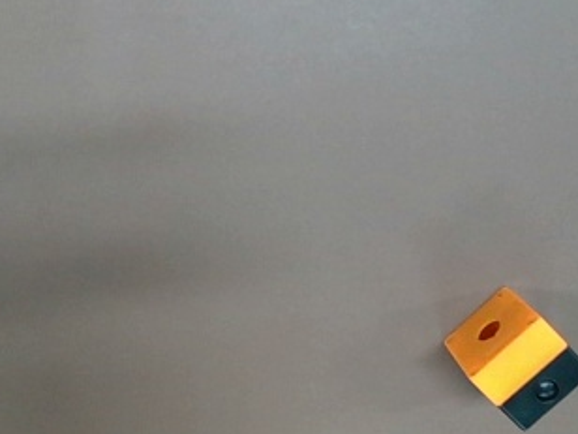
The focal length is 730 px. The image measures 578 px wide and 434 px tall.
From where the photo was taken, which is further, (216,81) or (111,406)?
(111,406)

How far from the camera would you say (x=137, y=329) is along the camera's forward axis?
23.83 inches

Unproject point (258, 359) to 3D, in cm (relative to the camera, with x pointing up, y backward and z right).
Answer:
(-12.2, -62.0, -2.7)

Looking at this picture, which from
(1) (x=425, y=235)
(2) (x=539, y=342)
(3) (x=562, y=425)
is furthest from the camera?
(3) (x=562, y=425)

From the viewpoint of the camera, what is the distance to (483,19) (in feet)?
1.86

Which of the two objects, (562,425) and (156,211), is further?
(562,425)

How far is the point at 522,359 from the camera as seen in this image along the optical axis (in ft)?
1.83

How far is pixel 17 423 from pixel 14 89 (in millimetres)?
287

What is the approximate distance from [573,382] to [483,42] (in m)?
0.27

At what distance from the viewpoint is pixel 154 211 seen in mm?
583

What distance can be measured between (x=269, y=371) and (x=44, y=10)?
34.5 centimetres

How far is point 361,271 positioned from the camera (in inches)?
23.95

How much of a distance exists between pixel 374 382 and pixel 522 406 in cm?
12.4

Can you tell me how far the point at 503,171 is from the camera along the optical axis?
23.53 inches

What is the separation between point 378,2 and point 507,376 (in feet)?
0.99

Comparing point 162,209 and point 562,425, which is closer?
point 162,209

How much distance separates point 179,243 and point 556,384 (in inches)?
12.32

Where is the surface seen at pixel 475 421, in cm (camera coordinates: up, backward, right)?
(-18.0, -65.0, 16.3)

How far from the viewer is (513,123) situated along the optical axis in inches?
23.19

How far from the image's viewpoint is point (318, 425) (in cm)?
63.9

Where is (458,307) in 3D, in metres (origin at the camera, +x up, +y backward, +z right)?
(-0.076, -0.623, 0.142)

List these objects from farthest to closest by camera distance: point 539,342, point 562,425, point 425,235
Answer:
point 562,425
point 425,235
point 539,342

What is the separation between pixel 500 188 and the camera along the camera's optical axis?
1.972 feet
